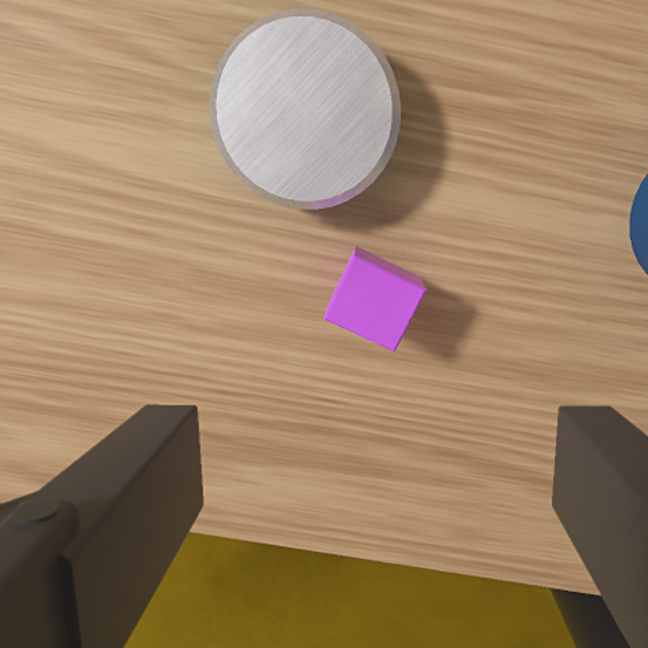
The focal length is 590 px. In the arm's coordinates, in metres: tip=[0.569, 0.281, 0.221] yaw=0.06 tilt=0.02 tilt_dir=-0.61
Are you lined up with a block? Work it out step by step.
Block: pixel (375, 299)
Spot straight below the gripper: (371, 294)
Error right in the image ≈ 0.002 m
Error up in the image ≈ -0.002 m
Image right, in the arm's axes = (cos(yaw), sin(yaw)) = (cos(0.06), sin(0.06)) = (0.998, 0.060)
Image up, in the arm's axes = (-sin(yaw), cos(yaw)) = (-0.060, 0.998)
Move = error right · image right + error up · image up = 0.002 · (0.998, 0.060) + (-0.002) · (-0.060, 0.998) = (0.002, -0.002) m
New position = tip + move = (0.569, 0.281) + (0.002, -0.002) = (0.571, 0.279) m
Distance to move = √(0.002² + (-0.002)²) = 0.003 m
Lined up (within 0.02 m)? 0.003 < 0.02, so yes
